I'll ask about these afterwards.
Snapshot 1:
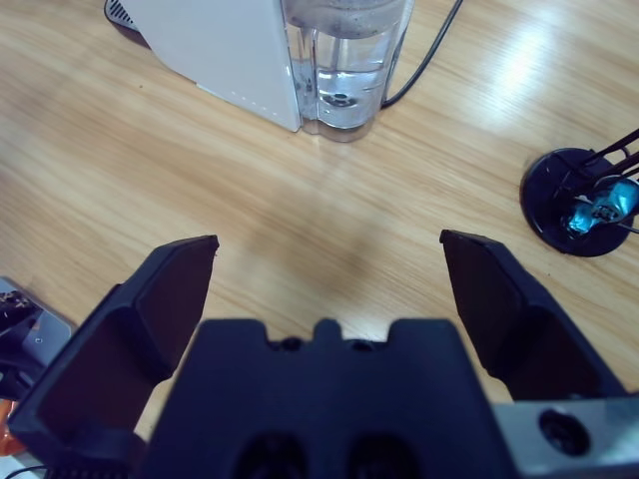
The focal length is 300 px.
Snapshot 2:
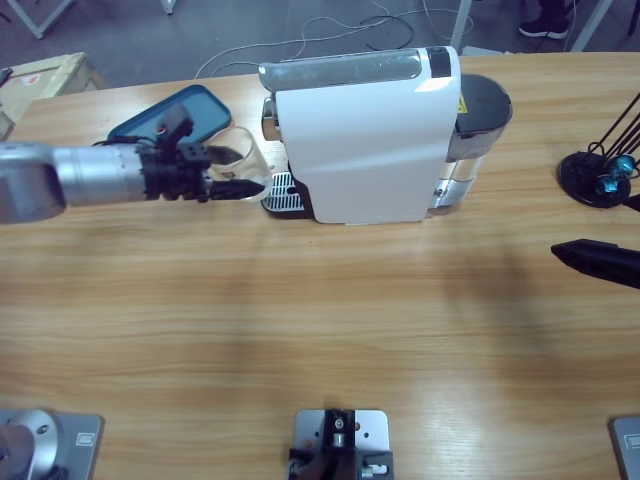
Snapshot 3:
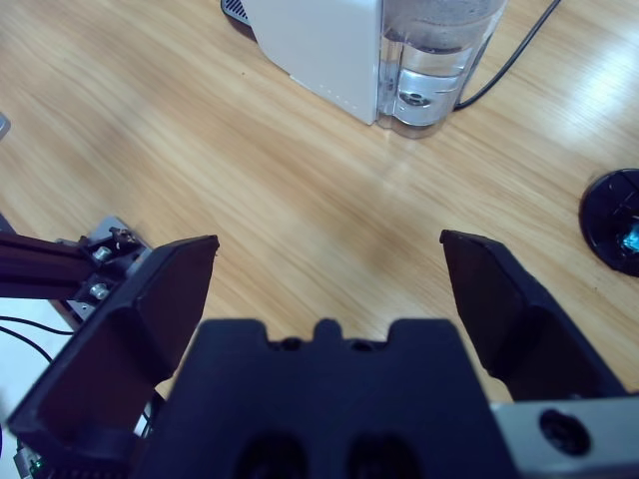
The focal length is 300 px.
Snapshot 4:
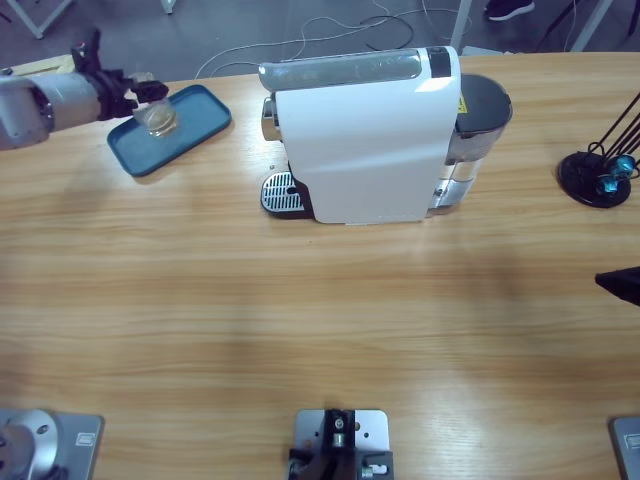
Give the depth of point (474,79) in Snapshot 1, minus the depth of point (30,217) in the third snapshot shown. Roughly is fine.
-66 millimetres
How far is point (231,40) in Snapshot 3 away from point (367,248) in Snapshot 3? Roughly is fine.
Approx. 336 millimetres
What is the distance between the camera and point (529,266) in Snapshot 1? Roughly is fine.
Approx. 282 millimetres
